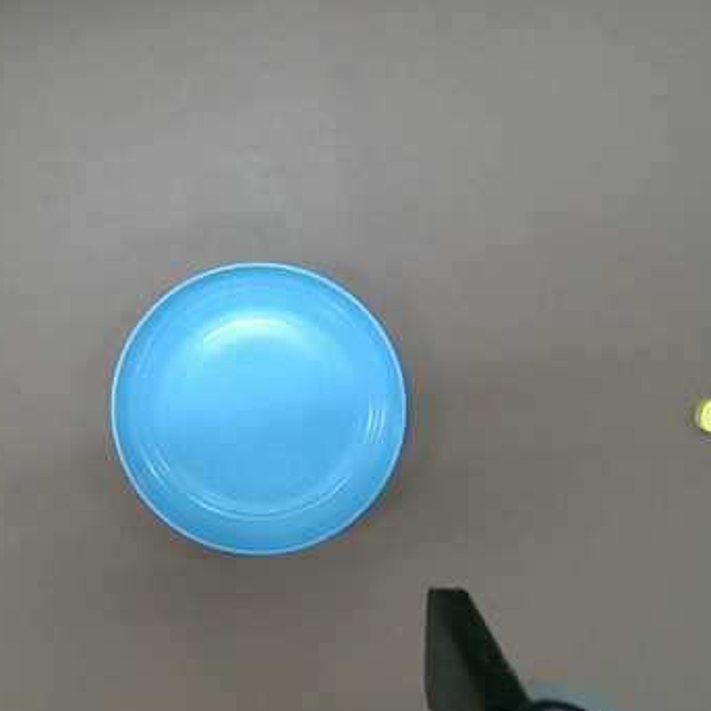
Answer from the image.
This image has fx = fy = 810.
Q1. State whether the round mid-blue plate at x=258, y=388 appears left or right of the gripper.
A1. Right

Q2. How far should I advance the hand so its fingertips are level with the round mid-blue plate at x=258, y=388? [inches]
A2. 15.4 in

